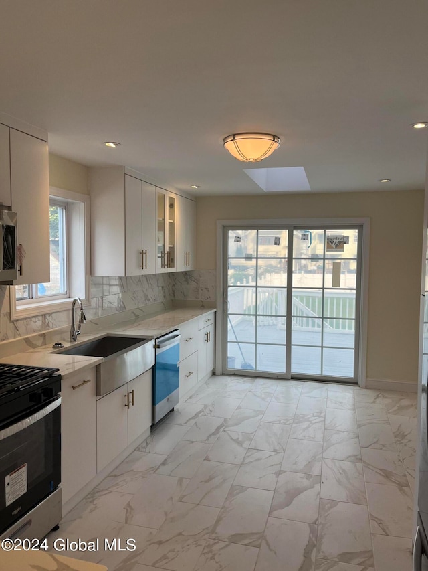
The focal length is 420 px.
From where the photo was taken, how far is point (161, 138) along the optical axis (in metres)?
2.79

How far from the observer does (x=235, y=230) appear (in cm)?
545

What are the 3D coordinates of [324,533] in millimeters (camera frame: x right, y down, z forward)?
(632, 1413, 2400)

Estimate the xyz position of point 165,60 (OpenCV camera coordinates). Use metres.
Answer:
(-0.20, -0.90, 1.69)

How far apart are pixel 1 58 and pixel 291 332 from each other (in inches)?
171

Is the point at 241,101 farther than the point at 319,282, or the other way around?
the point at 319,282

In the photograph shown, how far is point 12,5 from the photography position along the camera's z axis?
4.39 feet

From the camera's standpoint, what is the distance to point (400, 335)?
490 cm

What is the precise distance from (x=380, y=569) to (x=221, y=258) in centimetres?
387

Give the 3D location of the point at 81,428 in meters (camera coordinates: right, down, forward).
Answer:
(-0.82, 0.89, 2.62)

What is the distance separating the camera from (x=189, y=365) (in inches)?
180

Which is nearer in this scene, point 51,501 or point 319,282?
point 51,501

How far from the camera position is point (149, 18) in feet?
4.59

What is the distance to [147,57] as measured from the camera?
1663mm

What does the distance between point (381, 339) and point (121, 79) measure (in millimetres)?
4212

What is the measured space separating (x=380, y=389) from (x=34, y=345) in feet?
12.7

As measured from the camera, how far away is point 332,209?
16.6 ft

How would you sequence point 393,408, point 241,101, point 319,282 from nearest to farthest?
point 241,101, point 393,408, point 319,282

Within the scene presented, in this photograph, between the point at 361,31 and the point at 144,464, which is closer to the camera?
the point at 361,31

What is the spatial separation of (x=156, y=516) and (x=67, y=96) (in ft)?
7.88

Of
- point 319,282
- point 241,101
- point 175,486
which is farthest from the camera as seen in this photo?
point 319,282

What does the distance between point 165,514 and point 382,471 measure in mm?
1622

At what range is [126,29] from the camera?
4.82 ft
